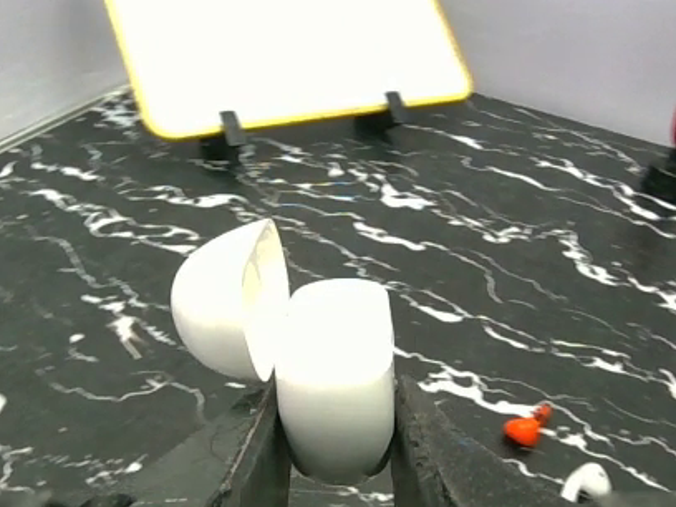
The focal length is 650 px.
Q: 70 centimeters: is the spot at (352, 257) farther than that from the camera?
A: No
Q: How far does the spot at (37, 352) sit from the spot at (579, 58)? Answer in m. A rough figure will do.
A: 0.56 meters
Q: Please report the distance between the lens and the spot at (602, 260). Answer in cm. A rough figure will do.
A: 45 centimeters
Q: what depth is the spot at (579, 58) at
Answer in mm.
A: 653 millimeters
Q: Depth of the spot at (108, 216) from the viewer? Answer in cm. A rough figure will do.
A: 45 centimeters
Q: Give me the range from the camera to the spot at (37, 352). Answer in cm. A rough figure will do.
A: 34 centimeters
